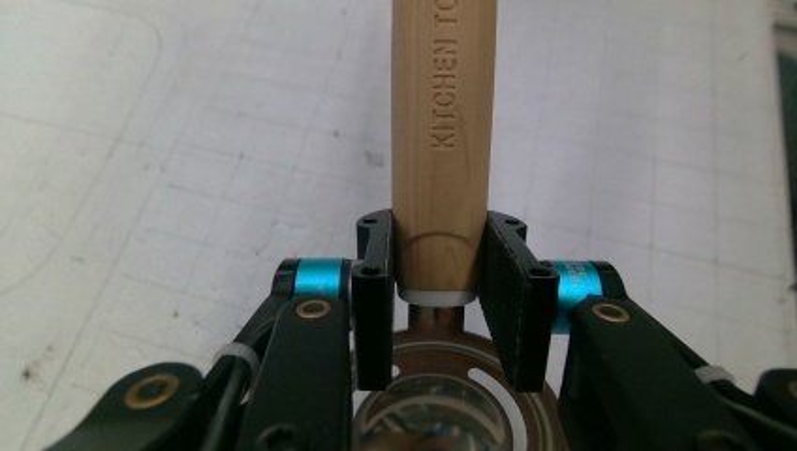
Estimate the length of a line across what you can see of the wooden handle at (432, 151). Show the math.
Real span ≈ 2.2 cm
Edge pixels: (393, 151), (487, 153)
Span in pixels = √((487 - 393)² + (153 - 151)²) = 94 px
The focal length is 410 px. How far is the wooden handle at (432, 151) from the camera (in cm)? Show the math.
Depth = focal length × real span / span in pixels = 410 × 2.2 / 94 = 9.6 cm
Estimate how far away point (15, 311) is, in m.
0.149
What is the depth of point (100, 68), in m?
0.187
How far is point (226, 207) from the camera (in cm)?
16.2
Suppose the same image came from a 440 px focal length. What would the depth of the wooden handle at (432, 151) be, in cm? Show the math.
Depth = focal length × real span / span in pixels = 440 × 2.2 / 94 = 10.3 cm
